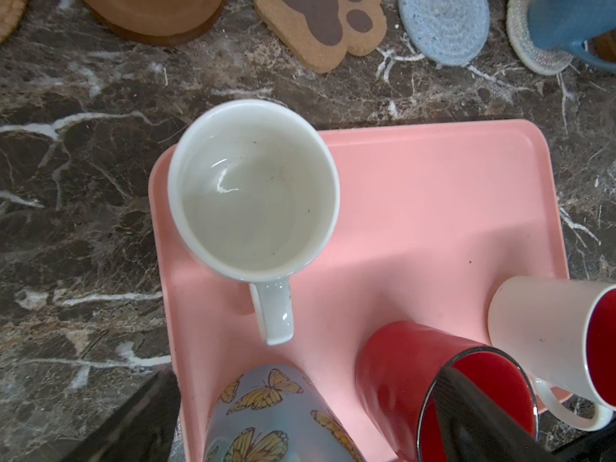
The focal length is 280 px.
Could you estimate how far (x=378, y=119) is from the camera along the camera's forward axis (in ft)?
0.85

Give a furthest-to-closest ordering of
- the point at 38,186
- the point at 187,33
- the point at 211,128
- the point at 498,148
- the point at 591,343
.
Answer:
the point at 498,148
the point at 591,343
the point at 187,33
the point at 38,186
the point at 211,128

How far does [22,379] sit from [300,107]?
0.26 metres

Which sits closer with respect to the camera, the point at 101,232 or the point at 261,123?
the point at 261,123

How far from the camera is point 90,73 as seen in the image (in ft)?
0.64

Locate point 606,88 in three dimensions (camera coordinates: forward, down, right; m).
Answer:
(0.354, -0.167, 0.373)

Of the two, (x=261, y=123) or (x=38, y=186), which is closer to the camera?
(x=261, y=123)

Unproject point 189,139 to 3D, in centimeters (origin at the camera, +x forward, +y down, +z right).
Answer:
(12.6, -3.8, -5.3)

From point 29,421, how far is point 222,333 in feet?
0.40

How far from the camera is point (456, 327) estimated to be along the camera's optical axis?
26.8 centimetres

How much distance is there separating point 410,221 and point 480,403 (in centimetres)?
19.5

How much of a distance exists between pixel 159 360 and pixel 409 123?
0.904 feet

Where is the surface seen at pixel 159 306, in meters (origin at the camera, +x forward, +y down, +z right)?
(0.200, 0.049, -0.104)

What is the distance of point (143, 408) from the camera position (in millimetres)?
76

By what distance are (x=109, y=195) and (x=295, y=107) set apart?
15.1 cm

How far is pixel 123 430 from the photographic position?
6.9 centimetres

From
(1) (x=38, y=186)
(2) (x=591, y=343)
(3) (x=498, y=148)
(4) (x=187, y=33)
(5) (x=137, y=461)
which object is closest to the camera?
(5) (x=137, y=461)

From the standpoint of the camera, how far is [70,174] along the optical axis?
188 millimetres

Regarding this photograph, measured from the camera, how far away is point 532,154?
304 millimetres

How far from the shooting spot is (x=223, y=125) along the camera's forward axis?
136 millimetres

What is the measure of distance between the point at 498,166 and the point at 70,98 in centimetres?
37.0

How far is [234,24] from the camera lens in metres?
0.22

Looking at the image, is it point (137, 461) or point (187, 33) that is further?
point (187, 33)
